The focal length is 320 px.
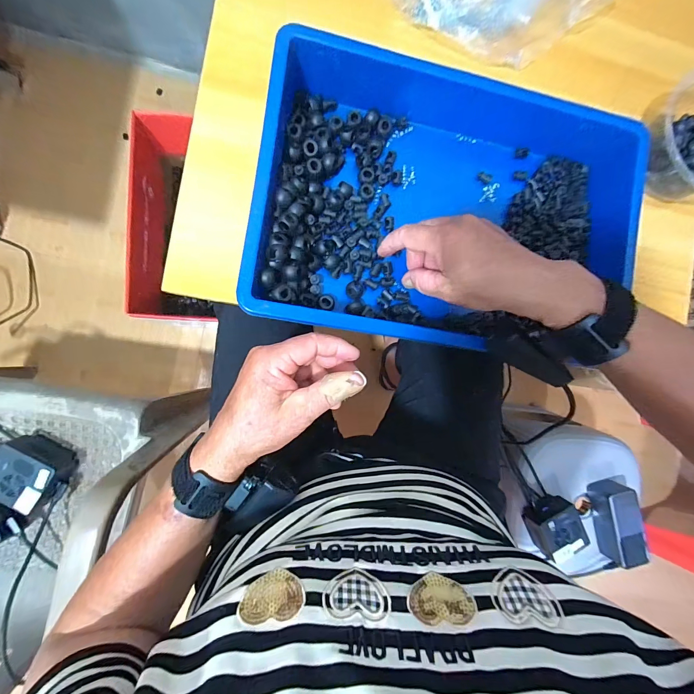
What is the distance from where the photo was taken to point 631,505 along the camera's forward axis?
560 millimetres

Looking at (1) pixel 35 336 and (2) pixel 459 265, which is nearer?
(2) pixel 459 265

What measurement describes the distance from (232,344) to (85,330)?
615 mm

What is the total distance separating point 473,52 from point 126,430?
2.131 ft

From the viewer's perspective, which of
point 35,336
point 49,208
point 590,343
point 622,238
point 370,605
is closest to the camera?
point 370,605

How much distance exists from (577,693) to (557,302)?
20.6 cm

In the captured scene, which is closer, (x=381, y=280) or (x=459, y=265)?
(x=459, y=265)

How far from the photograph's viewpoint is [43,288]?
74.4 cm

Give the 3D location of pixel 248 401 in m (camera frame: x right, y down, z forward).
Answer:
(-0.072, 0.040, 0.236)

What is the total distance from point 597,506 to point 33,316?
4.048ft

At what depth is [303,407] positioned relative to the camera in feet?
0.780

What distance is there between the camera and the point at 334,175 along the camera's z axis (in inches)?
13.12

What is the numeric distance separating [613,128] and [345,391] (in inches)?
15.03

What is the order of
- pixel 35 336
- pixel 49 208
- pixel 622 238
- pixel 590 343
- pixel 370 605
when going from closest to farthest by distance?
pixel 370 605 → pixel 590 343 → pixel 622 238 → pixel 35 336 → pixel 49 208

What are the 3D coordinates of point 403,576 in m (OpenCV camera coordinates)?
(0.034, 0.136, 0.191)

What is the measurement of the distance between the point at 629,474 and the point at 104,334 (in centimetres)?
115.7

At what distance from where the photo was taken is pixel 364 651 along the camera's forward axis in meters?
0.155

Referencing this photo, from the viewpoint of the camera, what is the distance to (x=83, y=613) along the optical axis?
0.238 m

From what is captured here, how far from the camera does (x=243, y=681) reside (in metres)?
0.145

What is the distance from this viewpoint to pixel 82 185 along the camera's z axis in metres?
0.857

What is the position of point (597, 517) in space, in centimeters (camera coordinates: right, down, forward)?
(45.6, 31.0, 58.8)

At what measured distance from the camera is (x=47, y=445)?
459 mm

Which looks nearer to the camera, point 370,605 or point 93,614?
point 370,605
